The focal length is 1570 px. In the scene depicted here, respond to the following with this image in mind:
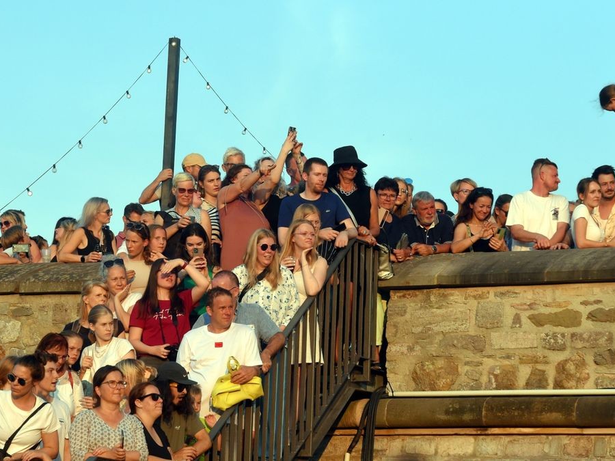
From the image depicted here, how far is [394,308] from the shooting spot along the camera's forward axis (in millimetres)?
13168

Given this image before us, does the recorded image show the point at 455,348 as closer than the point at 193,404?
No

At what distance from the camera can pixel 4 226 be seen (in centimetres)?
1552

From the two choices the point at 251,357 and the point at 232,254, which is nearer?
the point at 251,357

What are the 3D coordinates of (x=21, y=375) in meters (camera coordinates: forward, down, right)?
(10.18, 0.94, -1.86)

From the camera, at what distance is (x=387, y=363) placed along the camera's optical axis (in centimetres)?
1312

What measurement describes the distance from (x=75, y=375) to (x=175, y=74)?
24.7ft

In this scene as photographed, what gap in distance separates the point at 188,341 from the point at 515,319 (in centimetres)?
282

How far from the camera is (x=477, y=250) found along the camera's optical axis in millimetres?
13593

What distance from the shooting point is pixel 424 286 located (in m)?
13.0

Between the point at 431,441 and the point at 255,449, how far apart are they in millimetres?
2070

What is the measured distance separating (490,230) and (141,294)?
3.03m

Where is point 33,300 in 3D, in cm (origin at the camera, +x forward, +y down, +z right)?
(1485, 66, -259)

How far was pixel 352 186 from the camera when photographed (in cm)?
1352

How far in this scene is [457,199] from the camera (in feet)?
49.4

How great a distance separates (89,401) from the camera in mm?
10807

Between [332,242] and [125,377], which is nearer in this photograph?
[125,377]

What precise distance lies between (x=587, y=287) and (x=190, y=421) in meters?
3.48

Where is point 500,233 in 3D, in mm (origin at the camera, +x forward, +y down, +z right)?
(13643, 30, 1671)

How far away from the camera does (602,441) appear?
1174 cm

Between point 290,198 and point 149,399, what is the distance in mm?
3293
